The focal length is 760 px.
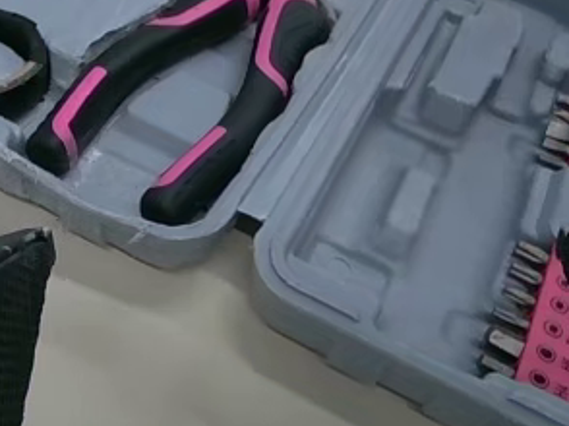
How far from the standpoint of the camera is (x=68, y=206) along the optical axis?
0.617ft

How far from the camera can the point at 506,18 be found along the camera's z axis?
276 mm

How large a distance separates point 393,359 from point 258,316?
1.54 inches

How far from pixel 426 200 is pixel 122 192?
86mm

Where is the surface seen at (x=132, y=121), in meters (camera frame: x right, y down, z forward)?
(-0.045, -0.027, 0.222)

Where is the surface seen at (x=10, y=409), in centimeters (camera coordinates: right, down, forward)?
(-3.1, 2.3, 8.6)

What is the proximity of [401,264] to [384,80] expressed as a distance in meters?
0.065

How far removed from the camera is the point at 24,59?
0.731 ft

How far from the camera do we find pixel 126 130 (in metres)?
0.219

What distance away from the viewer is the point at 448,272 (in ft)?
0.686

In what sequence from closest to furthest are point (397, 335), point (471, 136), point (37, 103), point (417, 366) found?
1. point (417, 366)
2. point (397, 335)
3. point (37, 103)
4. point (471, 136)

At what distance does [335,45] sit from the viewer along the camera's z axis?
0.824 ft

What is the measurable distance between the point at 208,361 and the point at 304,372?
0.024 metres

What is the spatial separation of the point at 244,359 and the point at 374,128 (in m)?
0.085

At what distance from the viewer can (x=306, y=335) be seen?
184mm

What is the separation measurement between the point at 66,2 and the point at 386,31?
106 mm

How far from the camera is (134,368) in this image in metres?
0.181

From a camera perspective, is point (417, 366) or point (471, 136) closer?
point (417, 366)

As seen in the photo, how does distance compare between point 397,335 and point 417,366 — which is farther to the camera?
point 397,335

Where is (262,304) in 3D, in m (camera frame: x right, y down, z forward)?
(-0.006, 0.022, 0.186)

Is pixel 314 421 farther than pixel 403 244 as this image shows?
No

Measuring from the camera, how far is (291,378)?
18.7 cm

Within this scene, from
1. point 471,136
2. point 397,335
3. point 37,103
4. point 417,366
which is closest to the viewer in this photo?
point 417,366
